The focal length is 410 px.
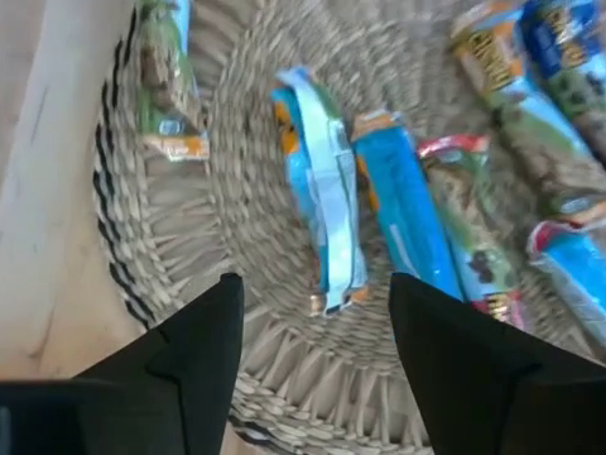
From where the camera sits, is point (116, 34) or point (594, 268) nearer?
point (594, 268)

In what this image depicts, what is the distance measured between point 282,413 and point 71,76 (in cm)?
22.8

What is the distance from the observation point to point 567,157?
0.212 meters

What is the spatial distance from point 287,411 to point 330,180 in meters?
0.128

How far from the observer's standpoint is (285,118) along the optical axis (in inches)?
8.50

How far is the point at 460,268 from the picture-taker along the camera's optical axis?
0.206 metres

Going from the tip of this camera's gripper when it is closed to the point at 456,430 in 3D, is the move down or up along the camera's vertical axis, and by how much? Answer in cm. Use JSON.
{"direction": "down", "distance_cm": 2.0}

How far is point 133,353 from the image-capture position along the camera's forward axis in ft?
0.209

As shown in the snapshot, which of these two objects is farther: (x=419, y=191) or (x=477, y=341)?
(x=419, y=191)

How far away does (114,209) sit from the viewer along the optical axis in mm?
227

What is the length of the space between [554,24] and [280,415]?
254 mm

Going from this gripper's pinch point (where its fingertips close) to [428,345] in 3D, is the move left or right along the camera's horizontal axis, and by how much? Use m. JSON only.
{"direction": "right", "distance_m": 0.020}

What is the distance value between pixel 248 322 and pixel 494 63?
190 mm

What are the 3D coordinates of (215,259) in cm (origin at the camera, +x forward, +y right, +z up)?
(22.9, -4.9, -1.8)

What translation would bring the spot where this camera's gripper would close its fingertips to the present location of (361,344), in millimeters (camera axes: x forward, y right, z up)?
(119, 26, -47)

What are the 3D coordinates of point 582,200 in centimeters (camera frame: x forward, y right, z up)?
(21.4, 14.2, 1.4)

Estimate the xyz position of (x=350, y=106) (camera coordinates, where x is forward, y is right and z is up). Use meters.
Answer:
(0.234, 0.027, 0.068)

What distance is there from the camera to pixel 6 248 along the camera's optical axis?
0.746 feet

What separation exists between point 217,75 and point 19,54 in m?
0.120

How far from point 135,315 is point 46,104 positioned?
0.134 m

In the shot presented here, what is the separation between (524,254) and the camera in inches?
9.14

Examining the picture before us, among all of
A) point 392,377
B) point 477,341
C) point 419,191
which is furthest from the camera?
point 392,377

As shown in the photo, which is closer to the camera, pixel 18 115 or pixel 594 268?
pixel 594 268

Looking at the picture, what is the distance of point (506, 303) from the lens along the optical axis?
7.94 inches

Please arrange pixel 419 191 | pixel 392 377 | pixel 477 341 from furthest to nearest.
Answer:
pixel 392 377 > pixel 419 191 > pixel 477 341

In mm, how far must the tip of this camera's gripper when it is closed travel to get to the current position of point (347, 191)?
108

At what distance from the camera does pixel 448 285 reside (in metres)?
0.206
